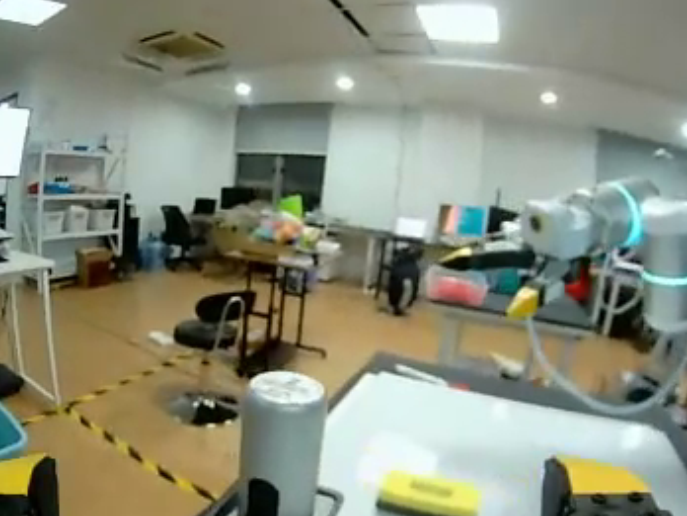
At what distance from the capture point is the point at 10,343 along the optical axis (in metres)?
1.778

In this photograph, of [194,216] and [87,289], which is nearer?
[87,289]

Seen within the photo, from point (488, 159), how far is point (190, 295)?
376.1 cm

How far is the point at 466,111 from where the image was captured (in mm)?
4795

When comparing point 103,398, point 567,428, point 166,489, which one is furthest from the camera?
point 103,398

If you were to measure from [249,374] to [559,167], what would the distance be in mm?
4217

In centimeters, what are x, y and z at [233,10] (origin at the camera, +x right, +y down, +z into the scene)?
(-84.1, -203.7, 291.0)

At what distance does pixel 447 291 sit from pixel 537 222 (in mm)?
1108

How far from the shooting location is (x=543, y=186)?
458.7 centimetres

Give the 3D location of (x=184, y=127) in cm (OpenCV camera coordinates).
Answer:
(-215.7, -183.6, 530.2)

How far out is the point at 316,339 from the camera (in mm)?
3332

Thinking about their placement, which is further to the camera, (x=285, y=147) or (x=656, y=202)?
(x=285, y=147)

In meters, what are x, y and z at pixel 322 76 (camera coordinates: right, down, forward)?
(-0.199, -2.043, 4.388)

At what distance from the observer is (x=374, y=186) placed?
17.404 feet

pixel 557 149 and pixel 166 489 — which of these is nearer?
pixel 166 489

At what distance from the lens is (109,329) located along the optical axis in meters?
2.785

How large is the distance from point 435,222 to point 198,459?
4.138m

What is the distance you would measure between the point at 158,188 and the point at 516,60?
4515mm

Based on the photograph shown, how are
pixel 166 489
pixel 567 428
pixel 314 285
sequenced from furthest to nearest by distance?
pixel 314 285, pixel 166 489, pixel 567 428

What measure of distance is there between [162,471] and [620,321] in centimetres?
473.6

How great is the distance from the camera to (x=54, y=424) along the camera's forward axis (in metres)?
1.483

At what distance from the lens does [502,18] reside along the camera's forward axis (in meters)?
2.655

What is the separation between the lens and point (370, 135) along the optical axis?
5277 mm
